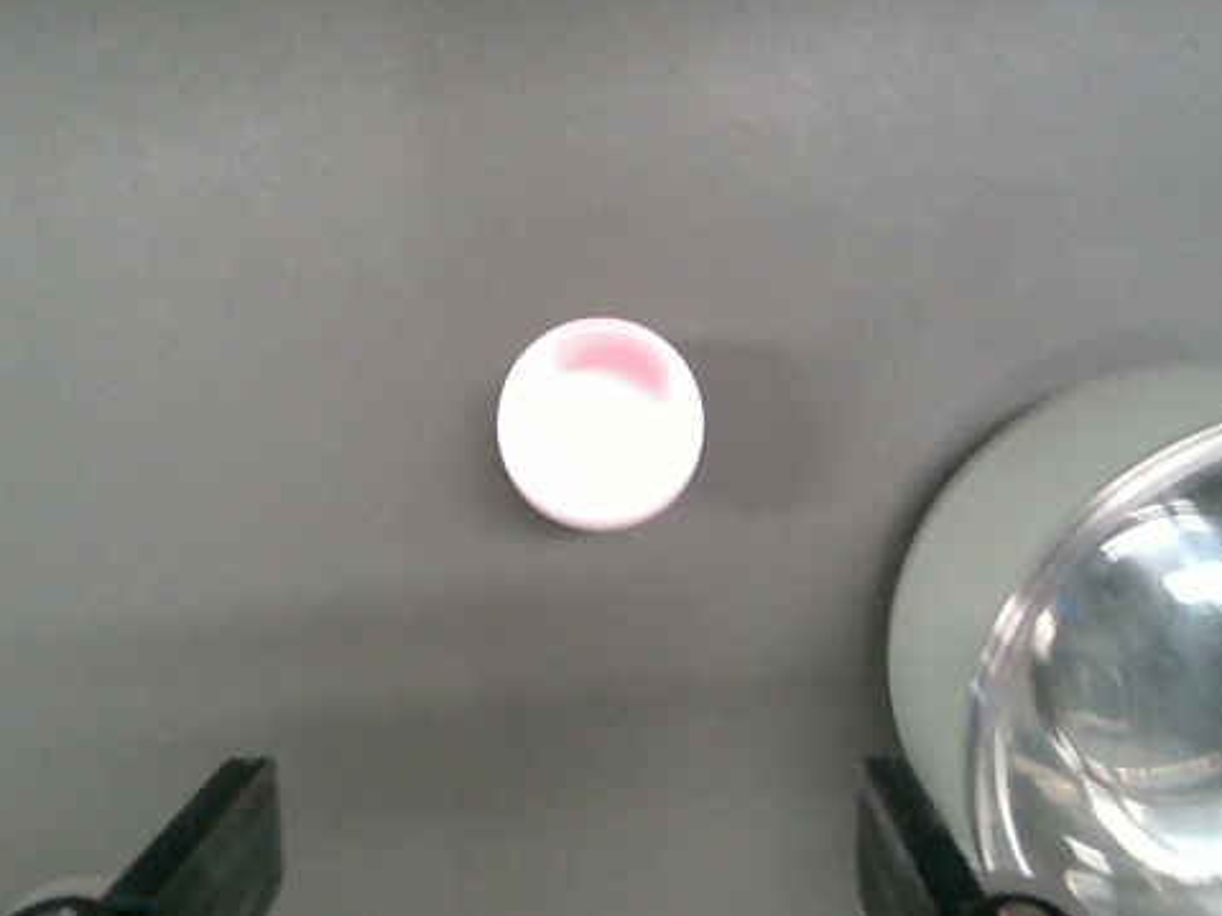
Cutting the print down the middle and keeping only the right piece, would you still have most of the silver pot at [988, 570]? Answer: Yes.
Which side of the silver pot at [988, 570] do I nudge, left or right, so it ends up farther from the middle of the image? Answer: Left.
